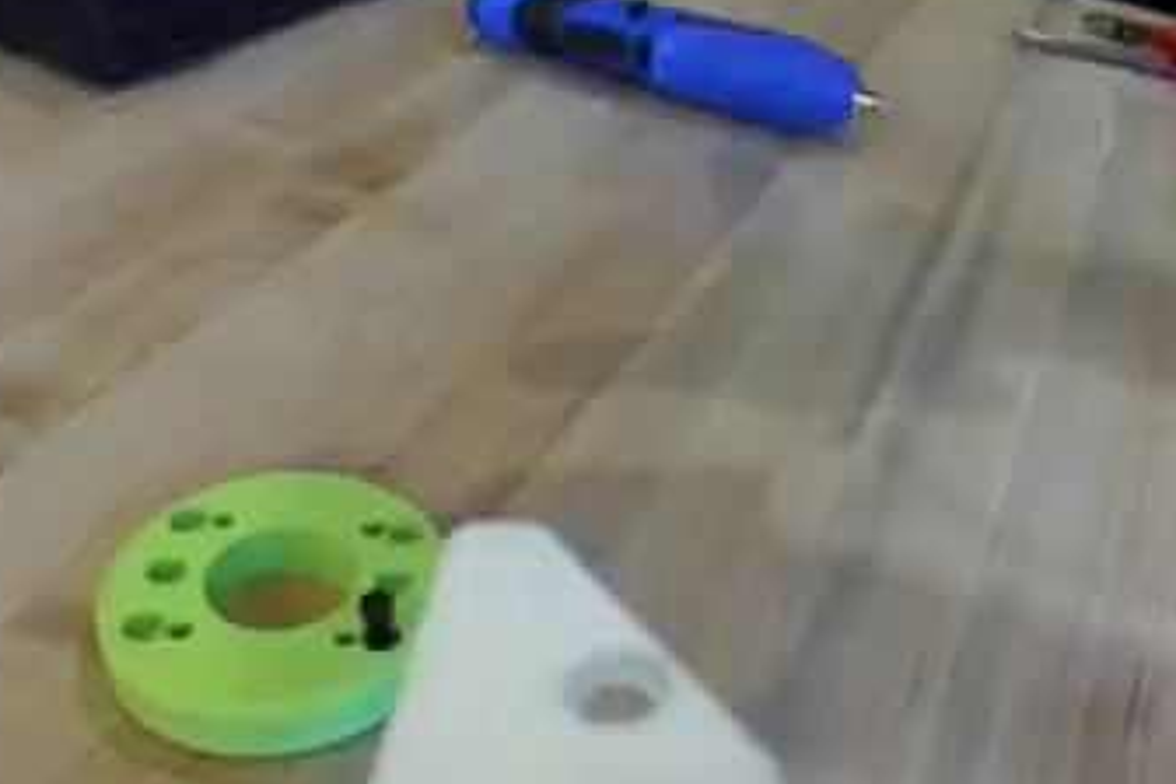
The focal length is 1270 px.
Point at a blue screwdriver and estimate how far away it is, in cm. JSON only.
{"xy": [666, 50], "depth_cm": 63.3}
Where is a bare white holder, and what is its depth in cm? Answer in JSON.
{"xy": [544, 743], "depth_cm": 10.4}
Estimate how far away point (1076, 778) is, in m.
0.35
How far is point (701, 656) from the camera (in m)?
0.37
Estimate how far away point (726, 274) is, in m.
0.53
